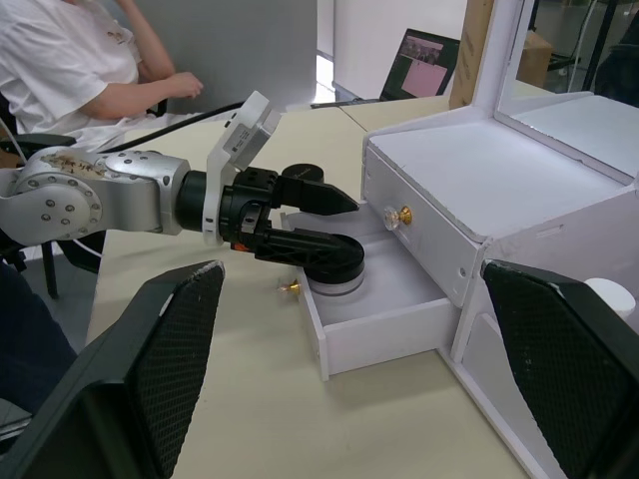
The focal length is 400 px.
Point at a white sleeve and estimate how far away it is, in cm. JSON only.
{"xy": [41, 55], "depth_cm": 95.6}
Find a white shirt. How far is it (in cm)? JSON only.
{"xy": [63, 50], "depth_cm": 97.6}
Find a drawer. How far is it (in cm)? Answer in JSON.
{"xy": [397, 314], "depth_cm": 26.6}
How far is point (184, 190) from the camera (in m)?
0.302
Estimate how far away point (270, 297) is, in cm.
35.0
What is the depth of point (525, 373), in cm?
8.4
